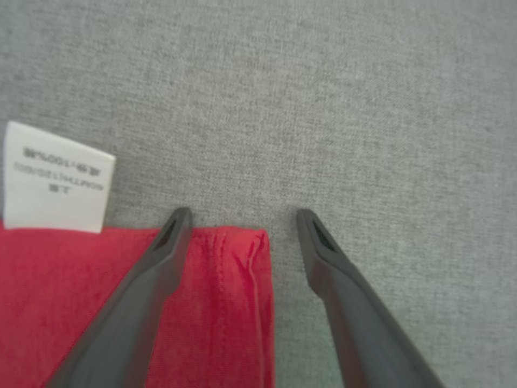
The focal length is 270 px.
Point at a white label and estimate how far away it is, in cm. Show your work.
Pixel: (53, 178)
Endpoints: (2, 174), (112, 179)
Size in the image = √((112 - 2)² + (179 - 174)²) = 110 px
Actual size ≈ 2.9 cm
Distance from the camera = focal length × actual size / size in the image = 270 × 2.9 / 110 = 7.1 cm
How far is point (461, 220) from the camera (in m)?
0.110
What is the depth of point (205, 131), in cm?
9.5
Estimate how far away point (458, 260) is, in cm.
10.8
